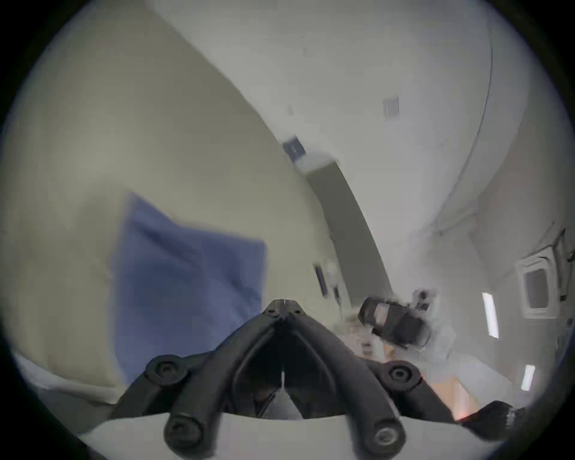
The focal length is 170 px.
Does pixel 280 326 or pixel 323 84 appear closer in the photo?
pixel 280 326

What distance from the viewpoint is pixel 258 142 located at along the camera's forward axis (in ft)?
2.293

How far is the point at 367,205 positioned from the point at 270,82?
1997 millimetres

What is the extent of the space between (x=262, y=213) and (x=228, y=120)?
1.161 ft

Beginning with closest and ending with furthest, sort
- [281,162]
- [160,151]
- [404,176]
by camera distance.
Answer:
1. [160,151]
2. [281,162]
3. [404,176]

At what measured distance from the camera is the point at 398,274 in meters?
4.018

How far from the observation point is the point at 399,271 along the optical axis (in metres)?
4.033

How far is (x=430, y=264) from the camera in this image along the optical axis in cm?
372.5

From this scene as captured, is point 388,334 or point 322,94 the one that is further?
point 322,94

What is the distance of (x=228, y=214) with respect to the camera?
0.332 metres

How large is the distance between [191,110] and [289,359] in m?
0.492

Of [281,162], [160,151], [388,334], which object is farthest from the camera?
[281,162]

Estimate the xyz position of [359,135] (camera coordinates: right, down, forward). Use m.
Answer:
(0.608, -0.813, 1.223)

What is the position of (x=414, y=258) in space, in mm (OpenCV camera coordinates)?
(3651, 811, 3983)

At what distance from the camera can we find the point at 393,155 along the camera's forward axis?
1.461 metres

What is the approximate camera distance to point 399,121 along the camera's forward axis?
1.096m

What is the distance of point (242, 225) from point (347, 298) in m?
0.857

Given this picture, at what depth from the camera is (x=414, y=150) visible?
140.6 cm

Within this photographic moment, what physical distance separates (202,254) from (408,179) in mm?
2486

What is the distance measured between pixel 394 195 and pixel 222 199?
2503mm

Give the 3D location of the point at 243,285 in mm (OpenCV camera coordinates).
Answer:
(-82, 102, 298)

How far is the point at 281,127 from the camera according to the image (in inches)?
42.20
